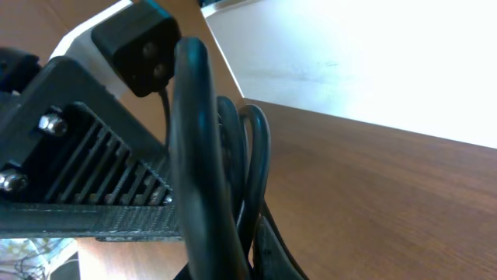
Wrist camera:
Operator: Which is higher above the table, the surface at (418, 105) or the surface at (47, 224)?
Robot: The surface at (47, 224)
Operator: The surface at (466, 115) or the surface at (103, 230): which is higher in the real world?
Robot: The surface at (103, 230)
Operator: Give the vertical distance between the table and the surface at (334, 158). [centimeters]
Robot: Approx. 0.0 cm
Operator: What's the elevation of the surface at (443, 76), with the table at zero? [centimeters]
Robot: Approx. 14.6 cm
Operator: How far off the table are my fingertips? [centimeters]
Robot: Approx. 37.9 cm
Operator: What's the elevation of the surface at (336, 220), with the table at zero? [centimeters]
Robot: Approx. 0.0 cm
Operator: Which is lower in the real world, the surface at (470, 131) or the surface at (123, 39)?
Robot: The surface at (470, 131)
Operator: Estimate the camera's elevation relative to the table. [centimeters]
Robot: Approx. 45.5 cm
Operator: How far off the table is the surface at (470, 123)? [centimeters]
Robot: Approx. 4.8 cm
